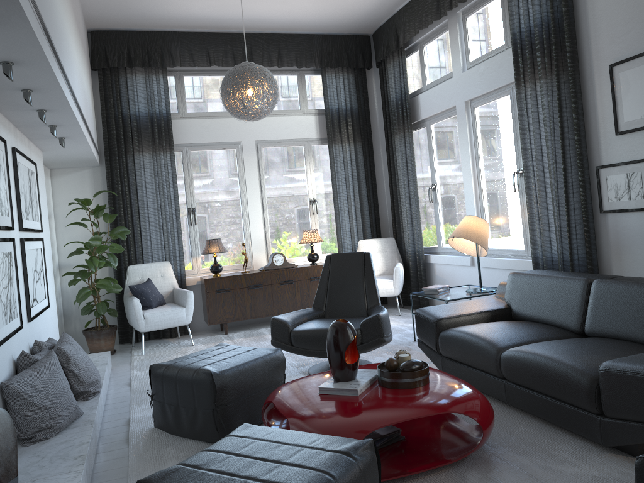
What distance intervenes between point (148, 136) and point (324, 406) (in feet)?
14.2

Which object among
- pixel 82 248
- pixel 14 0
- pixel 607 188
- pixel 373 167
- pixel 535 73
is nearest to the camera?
pixel 14 0

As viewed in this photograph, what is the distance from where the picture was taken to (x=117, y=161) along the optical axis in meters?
5.83

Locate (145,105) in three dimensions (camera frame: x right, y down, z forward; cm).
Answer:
(-188, -120, 593)

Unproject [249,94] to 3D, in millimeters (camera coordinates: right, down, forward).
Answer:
(-603, -1049, 4670)

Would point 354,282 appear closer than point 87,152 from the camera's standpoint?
Yes

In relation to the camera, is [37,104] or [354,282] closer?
[37,104]

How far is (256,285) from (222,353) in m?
2.65

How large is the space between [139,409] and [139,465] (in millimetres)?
916

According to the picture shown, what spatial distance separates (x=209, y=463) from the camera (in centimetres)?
172

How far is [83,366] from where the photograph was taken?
3.41 m

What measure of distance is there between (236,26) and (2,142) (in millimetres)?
3543

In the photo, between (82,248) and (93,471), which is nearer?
(93,471)

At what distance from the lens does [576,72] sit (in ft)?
12.7

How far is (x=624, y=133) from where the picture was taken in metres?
3.59

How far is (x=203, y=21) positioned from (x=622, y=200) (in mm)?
4394

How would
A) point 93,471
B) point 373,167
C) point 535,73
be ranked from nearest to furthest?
point 93,471
point 535,73
point 373,167

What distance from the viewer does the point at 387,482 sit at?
227 centimetres

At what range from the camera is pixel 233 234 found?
635 centimetres

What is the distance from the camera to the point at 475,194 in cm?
527

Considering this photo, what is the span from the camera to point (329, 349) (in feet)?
8.48

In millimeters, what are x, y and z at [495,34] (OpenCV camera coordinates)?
(1510, -1600, 4839)

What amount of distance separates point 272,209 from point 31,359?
12.3ft
